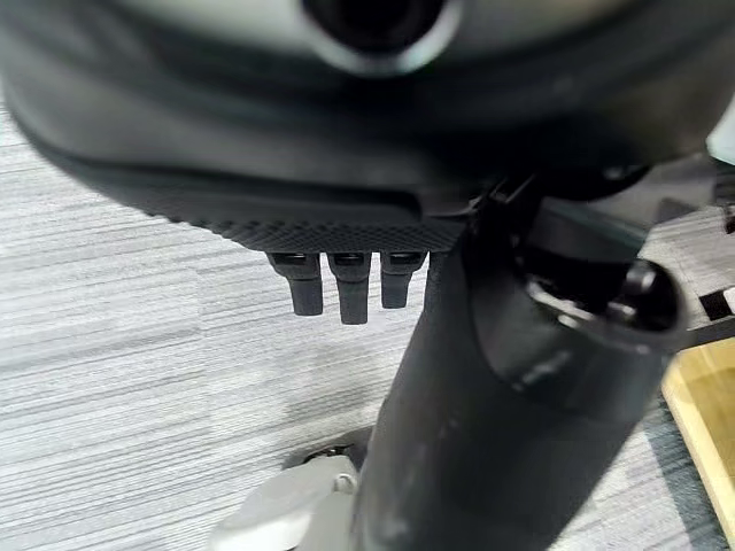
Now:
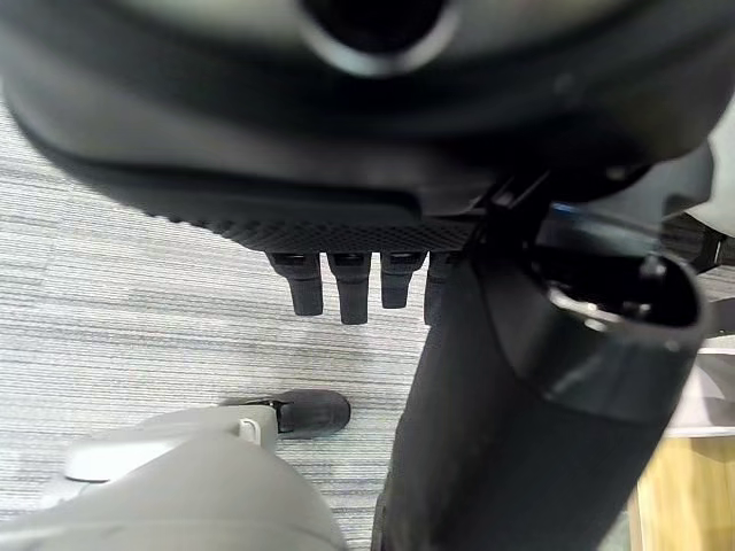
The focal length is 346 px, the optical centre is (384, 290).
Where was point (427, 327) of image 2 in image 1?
hidden
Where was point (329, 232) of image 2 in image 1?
on the gripper
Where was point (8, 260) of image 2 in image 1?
[154, 417]
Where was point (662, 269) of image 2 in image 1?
on the gripper
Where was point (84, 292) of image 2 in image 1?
[232, 425]
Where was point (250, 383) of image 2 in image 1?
hidden
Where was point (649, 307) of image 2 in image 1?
on the gripper
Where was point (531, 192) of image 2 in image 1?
on the gripper
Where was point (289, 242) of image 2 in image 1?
on the gripper
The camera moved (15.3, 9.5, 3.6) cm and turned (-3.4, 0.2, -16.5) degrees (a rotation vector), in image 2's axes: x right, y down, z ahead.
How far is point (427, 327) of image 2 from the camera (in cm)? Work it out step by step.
In image 1: hidden, so can't triangulate
Depth: about 56.2 cm
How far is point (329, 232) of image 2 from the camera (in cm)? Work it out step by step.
In image 1: it moves with the camera, so can't triangulate
Depth: about 8.2 cm
